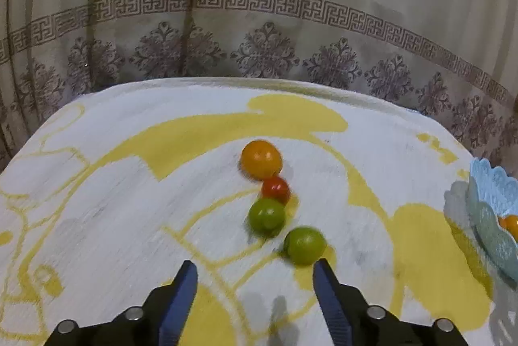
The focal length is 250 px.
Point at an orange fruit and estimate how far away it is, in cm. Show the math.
Pixel: (261, 161)
Edges: (240, 159), (281, 159)
Apparent size = 281 - 240 = 41 px
Actual size ~ 3.9 cm
Depth = focal length * actual size / apparent size = 250 * 3.9 / 41 = 23.8 cm
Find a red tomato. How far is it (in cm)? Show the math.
Pixel: (274, 186)
Edges: (263, 183), (290, 194)
Apparent size = sqrt((290 - 263)**2 + (194 - 183)**2) = 29 px
Actual size ~ 2.5 cm
Depth = focal length * actual size / apparent size = 250 * 2.5 / 29 = 21.6 cm
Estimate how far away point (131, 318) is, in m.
0.074
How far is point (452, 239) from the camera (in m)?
0.209
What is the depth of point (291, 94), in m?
0.403
